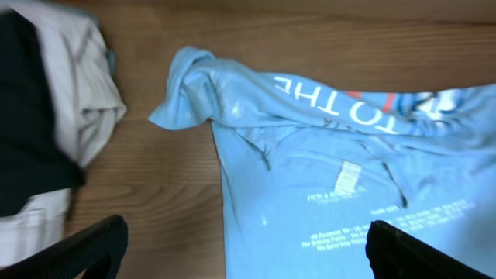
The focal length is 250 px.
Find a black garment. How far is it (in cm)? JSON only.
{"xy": [39, 170], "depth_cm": 22.0}
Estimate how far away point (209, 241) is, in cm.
33.4
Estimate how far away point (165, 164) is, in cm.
33.7
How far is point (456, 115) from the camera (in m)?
0.39
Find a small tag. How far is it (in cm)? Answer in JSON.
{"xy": [349, 175], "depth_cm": 36.4}
